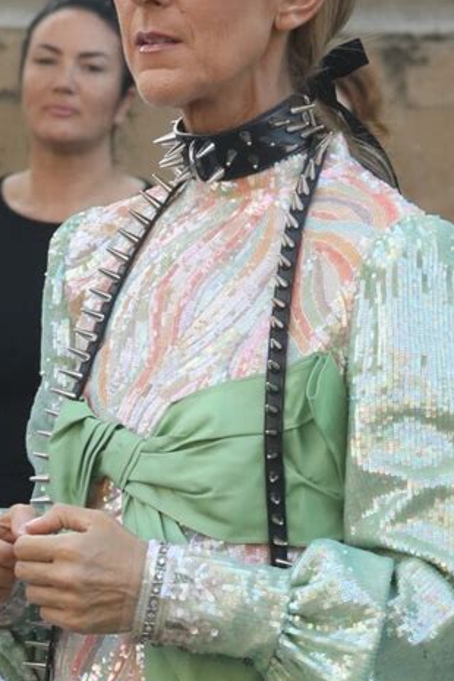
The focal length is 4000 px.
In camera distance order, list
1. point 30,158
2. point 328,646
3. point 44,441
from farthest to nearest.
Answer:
1. point 30,158
2. point 44,441
3. point 328,646

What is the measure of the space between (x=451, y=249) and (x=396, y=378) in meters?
0.17

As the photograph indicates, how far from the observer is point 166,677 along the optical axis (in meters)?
4.04

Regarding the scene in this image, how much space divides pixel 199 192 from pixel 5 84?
4182 millimetres

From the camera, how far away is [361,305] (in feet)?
13.2

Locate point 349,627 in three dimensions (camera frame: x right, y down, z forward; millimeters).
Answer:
(118, 276, 3847)

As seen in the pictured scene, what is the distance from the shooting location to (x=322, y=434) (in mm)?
4025

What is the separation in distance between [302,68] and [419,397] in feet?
2.15

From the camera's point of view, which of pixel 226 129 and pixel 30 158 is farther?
pixel 30 158

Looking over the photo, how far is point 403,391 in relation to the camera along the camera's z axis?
3942 mm

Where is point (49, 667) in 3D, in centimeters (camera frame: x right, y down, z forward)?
(-19, 35, 430)

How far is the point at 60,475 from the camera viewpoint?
4234 millimetres

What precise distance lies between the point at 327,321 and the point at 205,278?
9.9 inches

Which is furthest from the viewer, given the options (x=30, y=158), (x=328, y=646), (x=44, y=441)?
(x=30, y=158)

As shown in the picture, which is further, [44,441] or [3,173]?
[3,173]

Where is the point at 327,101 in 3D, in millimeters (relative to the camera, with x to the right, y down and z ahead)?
(113, -269, 4510)

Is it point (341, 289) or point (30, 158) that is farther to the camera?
point (30, 158)

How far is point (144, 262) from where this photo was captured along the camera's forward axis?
4.46 meters

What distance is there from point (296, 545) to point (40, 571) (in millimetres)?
275

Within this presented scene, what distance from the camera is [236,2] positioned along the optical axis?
168 inches

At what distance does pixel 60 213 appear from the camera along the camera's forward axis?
7764 mm

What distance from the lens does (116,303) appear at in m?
4.44

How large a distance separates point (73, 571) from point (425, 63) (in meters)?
4.50
